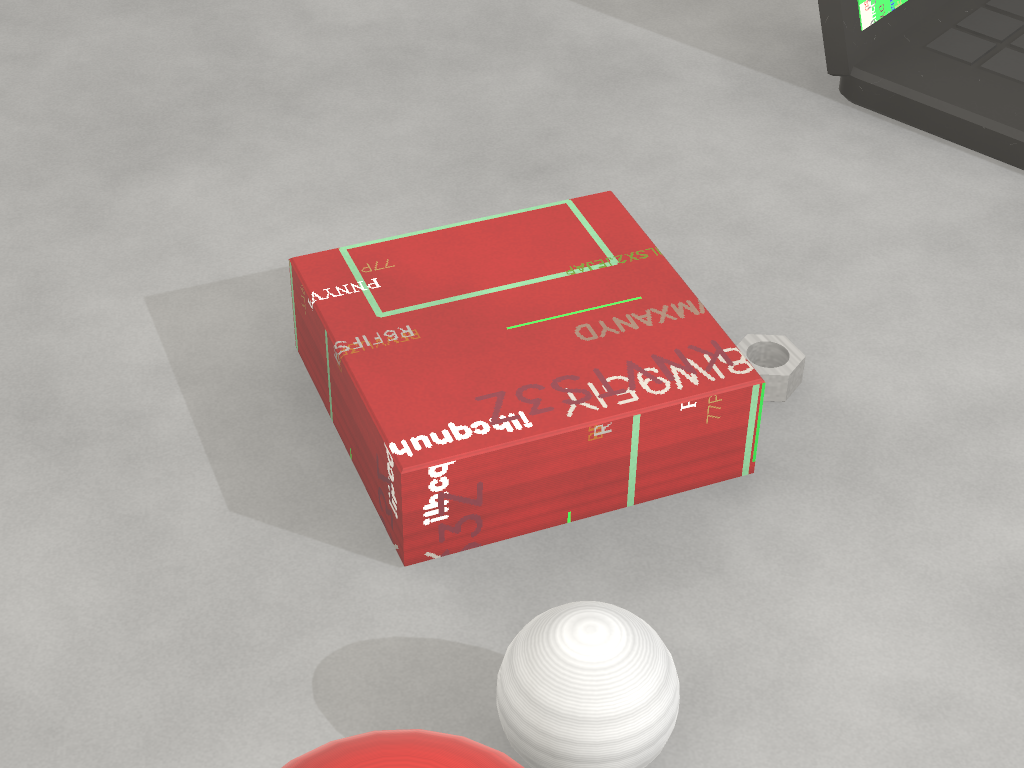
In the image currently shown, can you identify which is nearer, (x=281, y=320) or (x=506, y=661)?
(x=506, y=661)

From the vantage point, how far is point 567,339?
409 millimetres

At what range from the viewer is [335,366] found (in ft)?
1.35

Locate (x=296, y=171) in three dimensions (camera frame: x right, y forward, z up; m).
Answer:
(-0.062, 0.517, 0.062)

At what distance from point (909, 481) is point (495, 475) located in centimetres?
10.1

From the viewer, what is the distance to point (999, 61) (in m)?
0.55

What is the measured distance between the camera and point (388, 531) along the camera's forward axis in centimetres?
39.8

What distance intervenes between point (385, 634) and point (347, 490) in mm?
46

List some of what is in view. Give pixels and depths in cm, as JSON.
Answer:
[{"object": "ball", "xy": [587, 689], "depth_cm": 32.4}]

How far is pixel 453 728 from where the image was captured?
357mm

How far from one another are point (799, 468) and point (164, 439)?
15.0cm

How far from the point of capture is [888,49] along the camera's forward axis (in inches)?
21.79

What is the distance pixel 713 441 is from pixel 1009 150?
0.566 feet

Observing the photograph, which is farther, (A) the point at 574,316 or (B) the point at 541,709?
(A) the point at 574,316

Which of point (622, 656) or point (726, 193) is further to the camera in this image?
point (726, 193)

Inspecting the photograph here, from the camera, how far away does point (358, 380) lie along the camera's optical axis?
1.301ft

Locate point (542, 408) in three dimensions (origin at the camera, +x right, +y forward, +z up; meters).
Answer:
(0.007, 0.390, -0.005)

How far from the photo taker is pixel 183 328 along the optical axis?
45.8 centimetres
